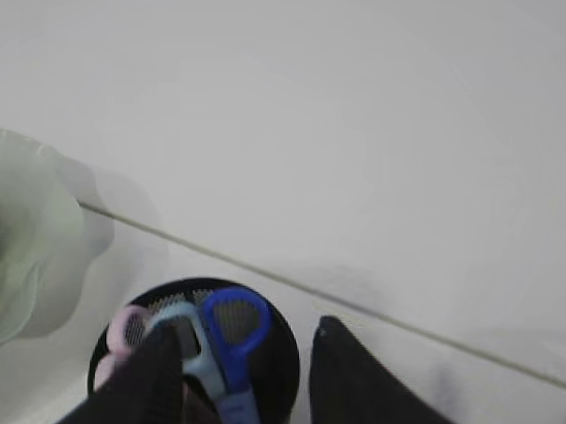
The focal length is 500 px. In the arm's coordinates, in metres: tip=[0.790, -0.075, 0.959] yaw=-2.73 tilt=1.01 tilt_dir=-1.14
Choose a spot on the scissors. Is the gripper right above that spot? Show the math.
Scissors: pixel (227, 353)
Spot straight below the gripper: (247, 420)
Error right in the picture ≈ -0.008 m
Error up in the picture ≈ 0.022 m
Picture right, in the arm's axes = (cos(yaw), sin(yaw)) = (cos(-2.73), sin(-2.73)) = (-0.916, -0.400)
Picture up, in the arm's axes = (-sin(yaw), cos(yaw)) = (0.400, -0.916)
Move = error right × picture right + error up × picture up = -0.008 × (-0.916, -0.400) + 0.022 × (0.400, -0.916) = (0.016, -0.017) m
New position = tip + move = (0.790, -0.075) + (0.016, -0.017) = (0.806, -0.092) m
Distance to move = √(0.016² + (-0.017)²) = 0.023 m
Lined up (within 0.02 m)? 0.023 ≥ 0.02, so no
